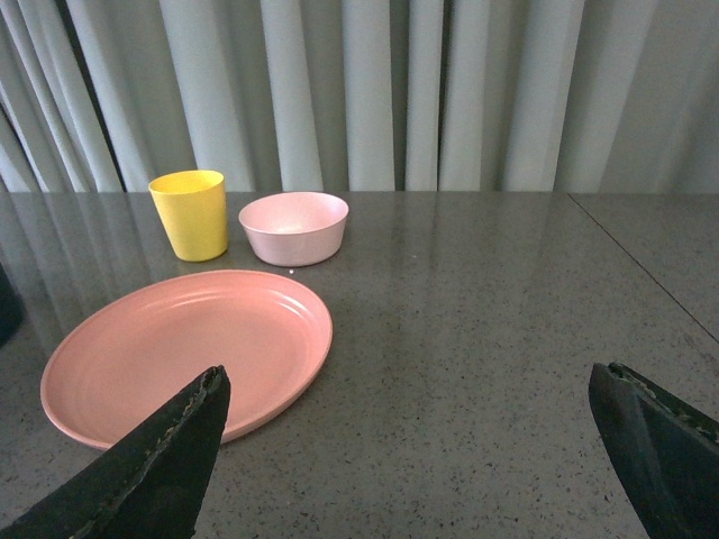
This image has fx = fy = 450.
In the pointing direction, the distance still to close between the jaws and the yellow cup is 35 cm.
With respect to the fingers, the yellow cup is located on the left.
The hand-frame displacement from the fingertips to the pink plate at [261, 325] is 9 cm to the left, 16 cm down and 23 cm forward.
